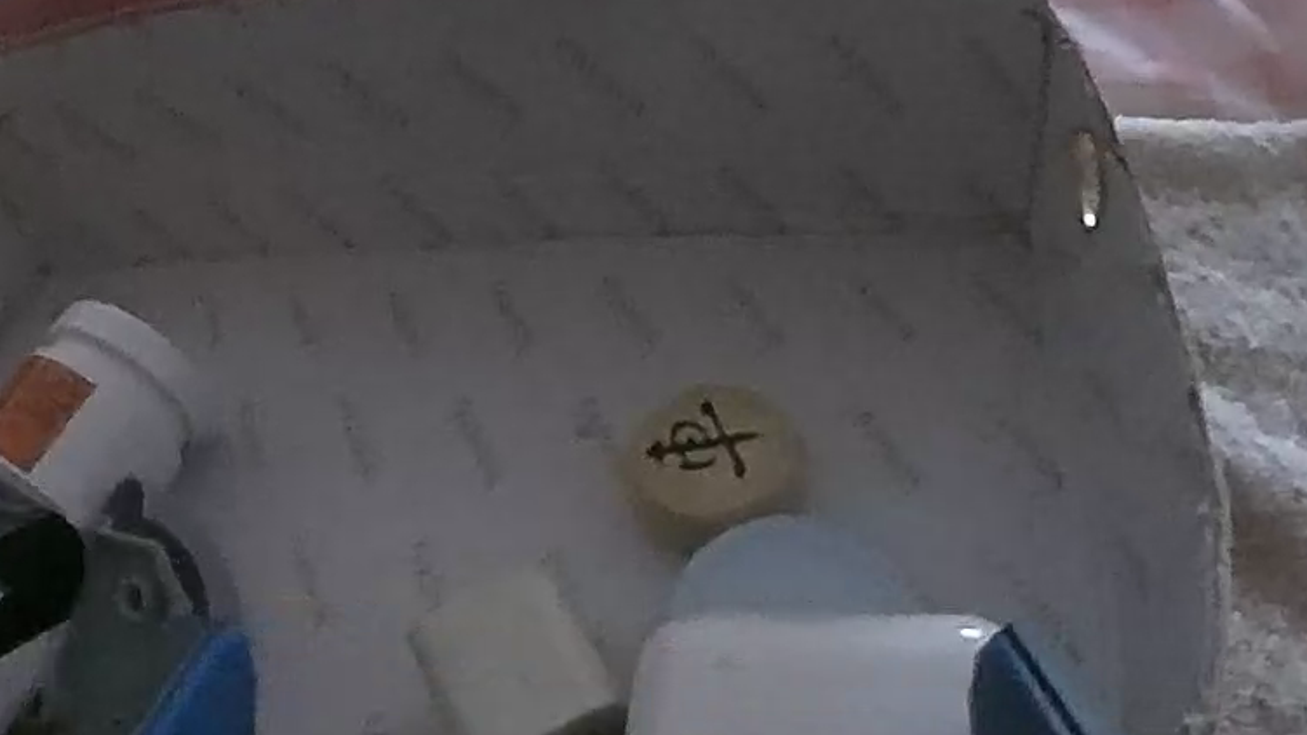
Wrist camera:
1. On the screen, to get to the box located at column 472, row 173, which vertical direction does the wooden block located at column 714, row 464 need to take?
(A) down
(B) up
B
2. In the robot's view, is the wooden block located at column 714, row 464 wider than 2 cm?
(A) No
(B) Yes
B
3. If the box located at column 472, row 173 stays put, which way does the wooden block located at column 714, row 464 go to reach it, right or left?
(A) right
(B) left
B
